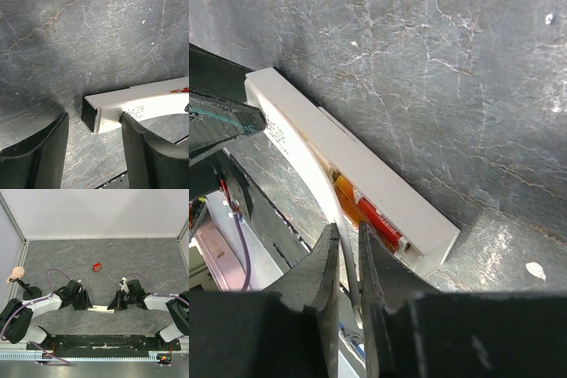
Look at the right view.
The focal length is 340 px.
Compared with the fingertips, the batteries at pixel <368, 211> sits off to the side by 0.8 cm to the right.
